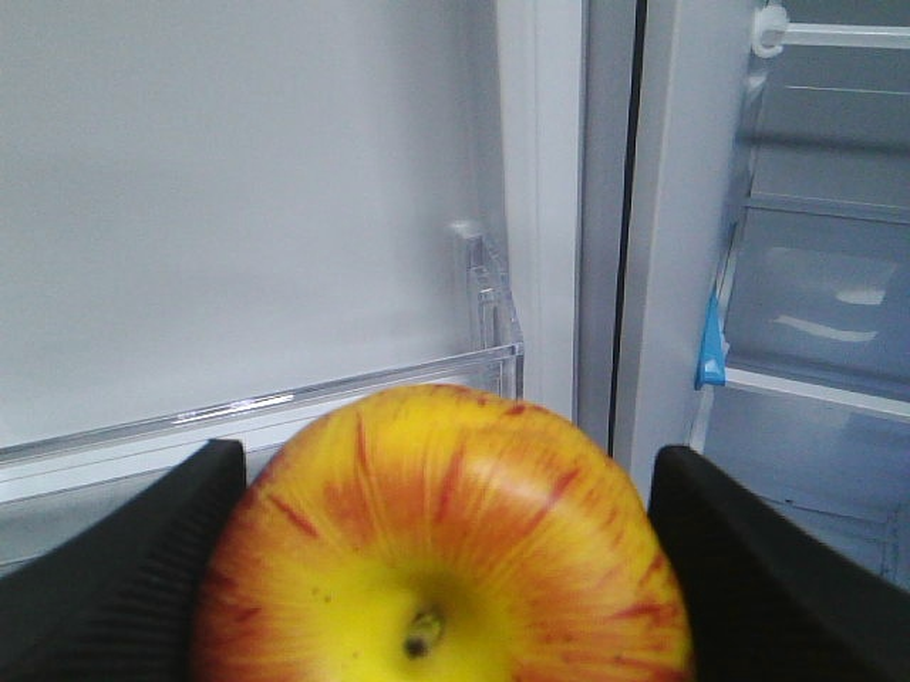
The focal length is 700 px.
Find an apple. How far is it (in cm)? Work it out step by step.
Location: (441, 533)
Edge pixels: (223, 533), (653, 533)
Apparent size = 653 - 223 = 430 px
Physical size ~ 5.5 cm
Depth = focal length * physical size / apparent size = 700 * 5.5 / 430 = 9.0 cm
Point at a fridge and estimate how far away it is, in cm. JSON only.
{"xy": [620, 216], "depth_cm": 32.7}
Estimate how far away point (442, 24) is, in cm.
26.5
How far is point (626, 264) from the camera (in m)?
0.35
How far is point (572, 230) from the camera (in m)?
0.31
